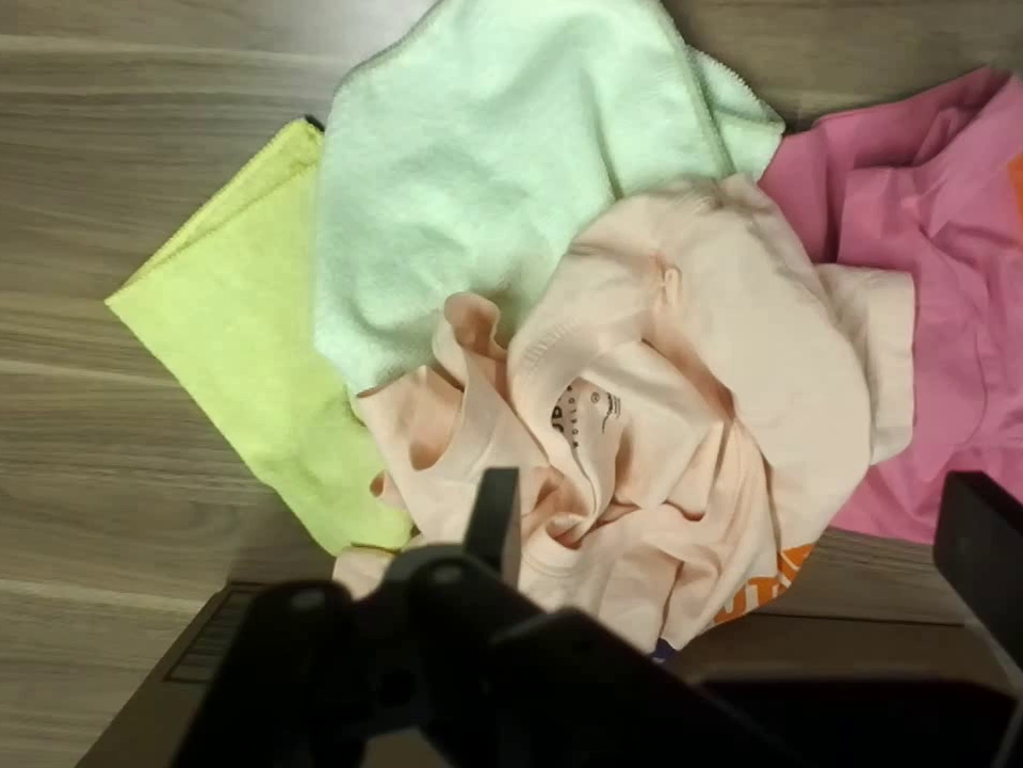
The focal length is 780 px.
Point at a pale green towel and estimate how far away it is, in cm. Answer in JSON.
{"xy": [506, 192], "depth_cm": 34.9}
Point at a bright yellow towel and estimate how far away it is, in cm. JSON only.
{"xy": [250, 364], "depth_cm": 42.2}
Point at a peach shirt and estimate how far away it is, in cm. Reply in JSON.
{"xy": [666, 437], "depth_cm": 35.8}
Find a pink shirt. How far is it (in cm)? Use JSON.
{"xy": [1018, 341], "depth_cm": 36.6}
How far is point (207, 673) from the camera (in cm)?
42.4
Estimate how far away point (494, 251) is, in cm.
35.2
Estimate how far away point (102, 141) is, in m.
0.390
